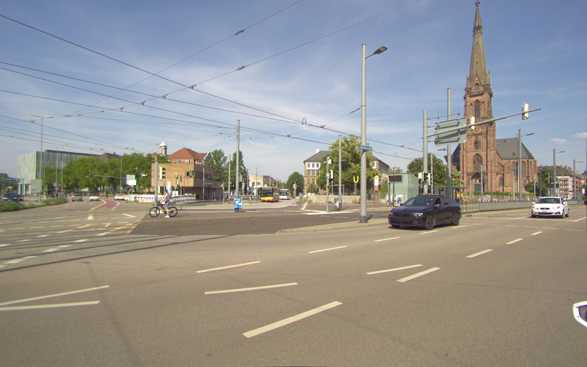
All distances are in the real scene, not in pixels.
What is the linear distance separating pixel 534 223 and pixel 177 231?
1599cm

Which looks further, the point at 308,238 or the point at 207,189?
the point at 207,189

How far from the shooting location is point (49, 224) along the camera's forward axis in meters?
14.1

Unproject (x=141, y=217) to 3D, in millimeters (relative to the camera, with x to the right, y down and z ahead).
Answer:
(-8954, 1781, 17478)

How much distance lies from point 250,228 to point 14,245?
24.5 feet

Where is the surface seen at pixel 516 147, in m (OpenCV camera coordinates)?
(26.08, -4.37, 35.51)

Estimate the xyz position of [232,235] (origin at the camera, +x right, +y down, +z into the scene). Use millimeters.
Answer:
(-2277, 1712, 10778)

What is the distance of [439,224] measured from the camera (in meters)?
14.0

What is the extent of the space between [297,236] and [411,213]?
5.89m

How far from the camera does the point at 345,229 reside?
1230cm

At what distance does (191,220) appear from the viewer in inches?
641

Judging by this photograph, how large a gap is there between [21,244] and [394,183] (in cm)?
3807

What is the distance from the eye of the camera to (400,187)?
131 feet

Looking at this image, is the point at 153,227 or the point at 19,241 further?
the point at 153,227

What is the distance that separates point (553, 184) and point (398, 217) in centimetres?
5386

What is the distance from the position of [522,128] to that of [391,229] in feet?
109

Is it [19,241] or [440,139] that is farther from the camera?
[440,139]

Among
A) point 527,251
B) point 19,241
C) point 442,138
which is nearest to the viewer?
point 527,251

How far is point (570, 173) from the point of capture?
61664mm

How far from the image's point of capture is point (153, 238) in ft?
32.6

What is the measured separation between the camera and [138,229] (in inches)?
486

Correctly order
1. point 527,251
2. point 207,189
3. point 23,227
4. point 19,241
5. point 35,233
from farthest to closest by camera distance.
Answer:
1. point 207,189
2. point 23,227
3. point 35,233
4. point 19,241
5. point 527,251

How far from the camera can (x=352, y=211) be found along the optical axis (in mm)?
26185
